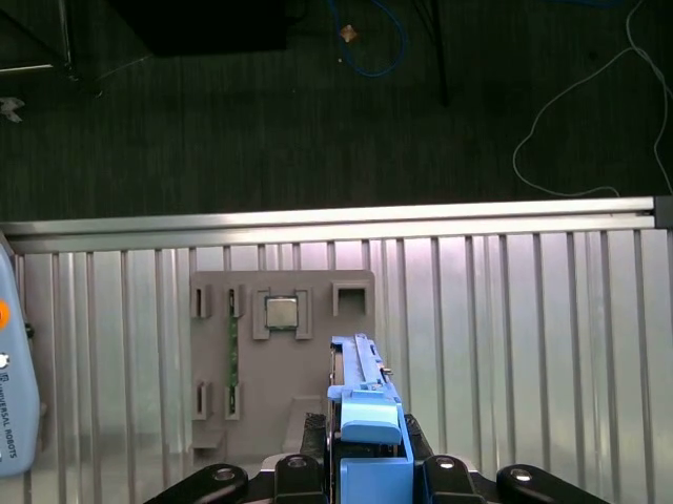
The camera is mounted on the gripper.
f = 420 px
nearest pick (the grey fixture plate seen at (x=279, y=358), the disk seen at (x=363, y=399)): disk
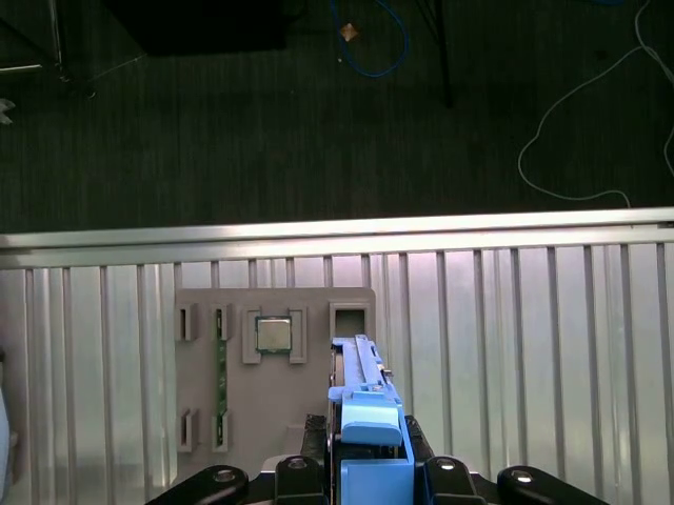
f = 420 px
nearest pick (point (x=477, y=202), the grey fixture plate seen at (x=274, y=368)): grey fixture plate seen at (x=274, y=368)
